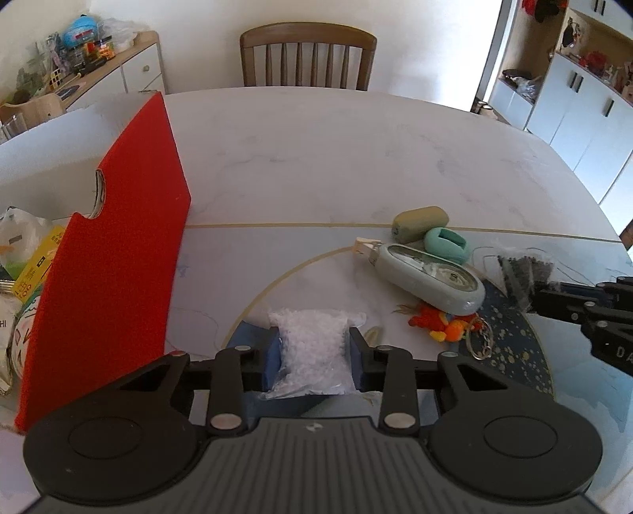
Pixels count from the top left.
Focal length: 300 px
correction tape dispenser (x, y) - 429,277
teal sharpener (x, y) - 447,245
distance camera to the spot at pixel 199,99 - 385 millimeters
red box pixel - 115,253
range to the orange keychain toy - 178 millimeters
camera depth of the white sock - not in view
